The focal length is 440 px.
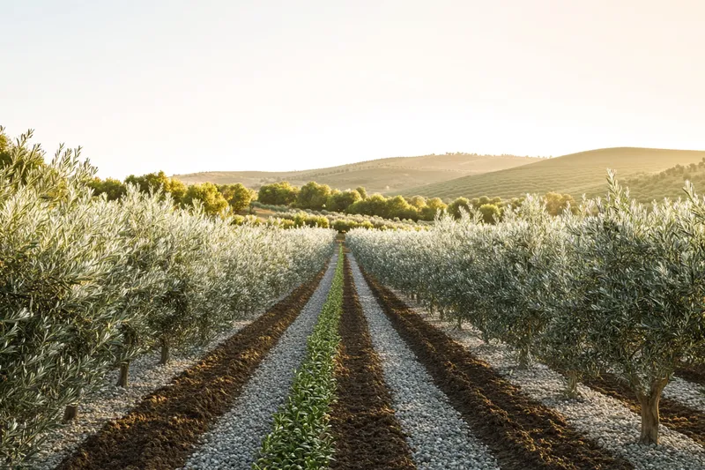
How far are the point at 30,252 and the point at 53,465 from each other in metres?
4.30

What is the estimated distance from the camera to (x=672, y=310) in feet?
25.1

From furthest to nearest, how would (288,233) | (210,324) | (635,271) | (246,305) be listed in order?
(288,233)
(246,305)
(210,324)
(635,271)

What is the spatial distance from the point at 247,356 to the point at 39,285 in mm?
9716

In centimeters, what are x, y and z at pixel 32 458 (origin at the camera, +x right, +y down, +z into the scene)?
(-523, 366, 722)

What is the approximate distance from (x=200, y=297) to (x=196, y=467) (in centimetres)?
594

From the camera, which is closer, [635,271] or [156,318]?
[635,271]

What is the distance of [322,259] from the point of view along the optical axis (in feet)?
170

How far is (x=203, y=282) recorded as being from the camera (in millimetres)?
13617

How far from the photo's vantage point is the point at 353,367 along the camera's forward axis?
14.8 m

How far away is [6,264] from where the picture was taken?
20.1ft

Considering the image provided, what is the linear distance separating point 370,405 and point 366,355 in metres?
4.66

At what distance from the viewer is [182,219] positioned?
45.0ft

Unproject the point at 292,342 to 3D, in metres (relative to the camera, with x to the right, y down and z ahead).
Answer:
(-2.49, 4.44, 18.25)

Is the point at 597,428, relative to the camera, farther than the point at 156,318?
No

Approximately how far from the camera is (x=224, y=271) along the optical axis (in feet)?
55.6

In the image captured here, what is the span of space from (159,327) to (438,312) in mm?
17591

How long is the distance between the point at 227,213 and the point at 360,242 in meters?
35.7

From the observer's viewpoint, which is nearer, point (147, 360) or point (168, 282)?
point (168, 282)

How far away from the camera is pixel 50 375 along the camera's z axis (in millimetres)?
6695

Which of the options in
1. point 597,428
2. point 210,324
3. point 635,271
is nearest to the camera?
point 635,271

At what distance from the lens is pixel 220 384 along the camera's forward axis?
40.8 ft

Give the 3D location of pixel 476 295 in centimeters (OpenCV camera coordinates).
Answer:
(463, 227, 1652)
